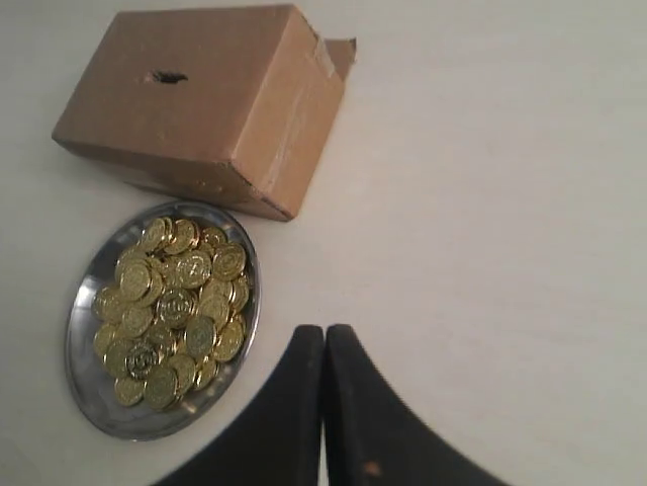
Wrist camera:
Find: distance between gripper tips and the plate near (85, 389). (in inches)
=> 16
How far is the box near (202, 100) laterally from where the fingertips are, in inches?
=> left: 3
Checking: how far is the box near (202, 100) from my camera right now, in inches?
=> 15
how far is the box near (202, 100) off the gripper line vertically in the hand cam
(in inches)
=> up: 1
